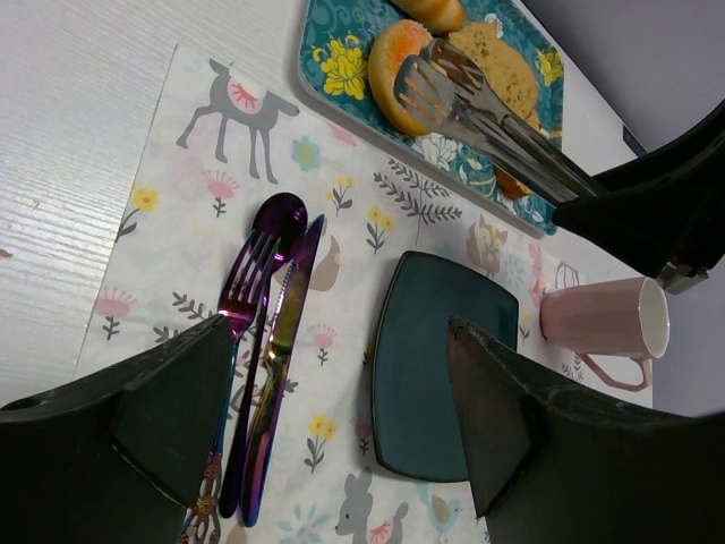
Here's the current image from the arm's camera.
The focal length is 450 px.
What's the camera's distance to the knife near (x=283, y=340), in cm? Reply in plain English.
Relative to the camera, the knife near (x=283, y=340) sits at a depth of 30.6 centimetres.
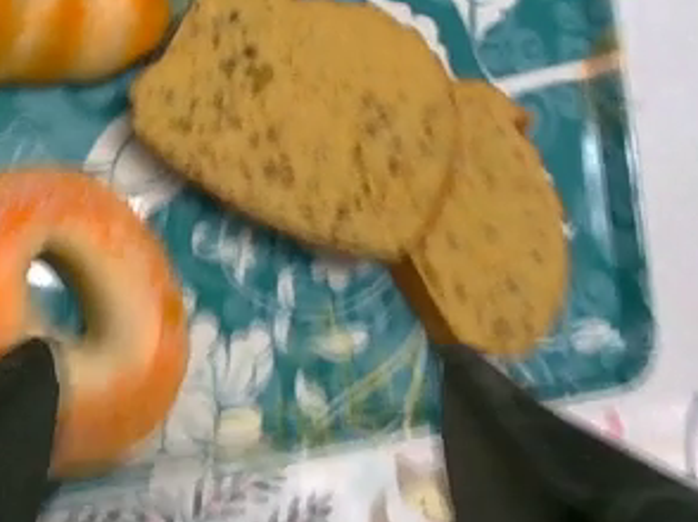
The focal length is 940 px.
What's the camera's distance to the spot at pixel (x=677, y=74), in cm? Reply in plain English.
Relative to the camera, the spot at pixel (x=677, y=74) sits at a depth of 47.4 centimetres.
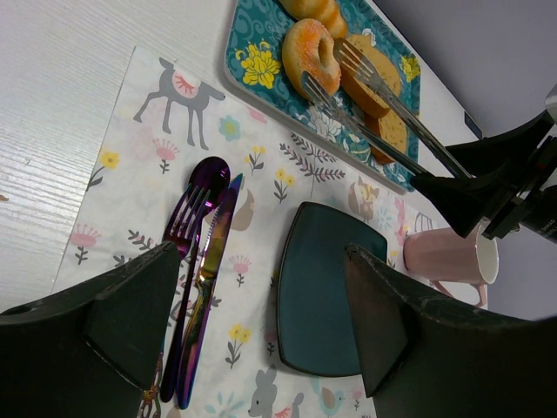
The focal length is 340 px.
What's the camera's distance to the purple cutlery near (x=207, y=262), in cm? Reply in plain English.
Relative to the camera, the purple cutlery near (x=207, y=262) sits at a depth of 31.0 centimetres.
